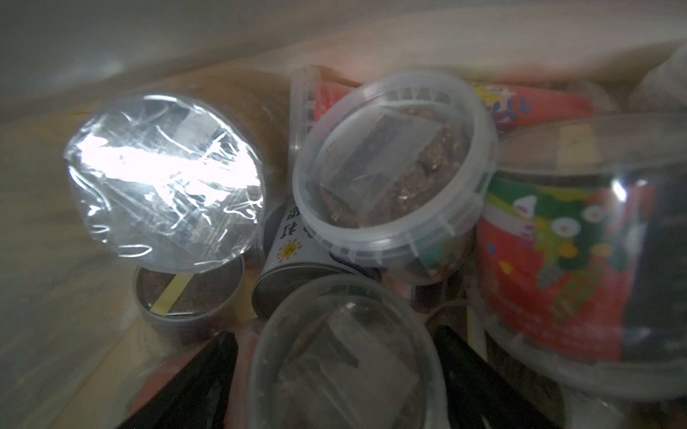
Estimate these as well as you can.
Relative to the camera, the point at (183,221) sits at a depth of 9.8 cm.
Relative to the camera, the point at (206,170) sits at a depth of 9.3 cm.
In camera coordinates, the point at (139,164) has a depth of 9.0 cm.
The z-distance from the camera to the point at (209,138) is 8.9 cm.
